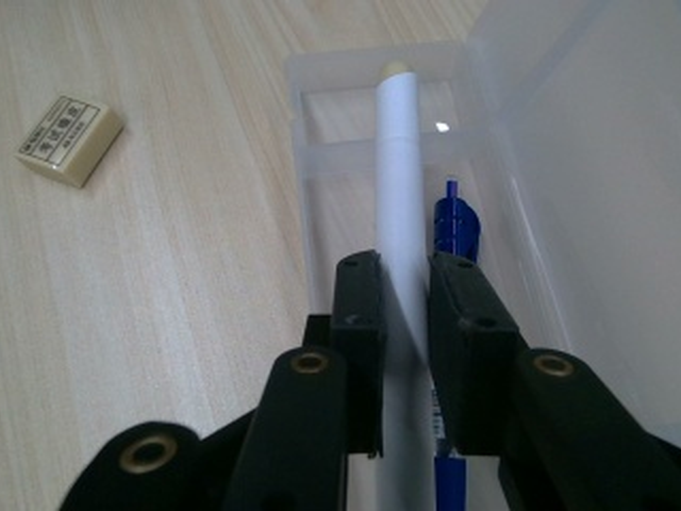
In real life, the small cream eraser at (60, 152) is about 33 millimetres long.
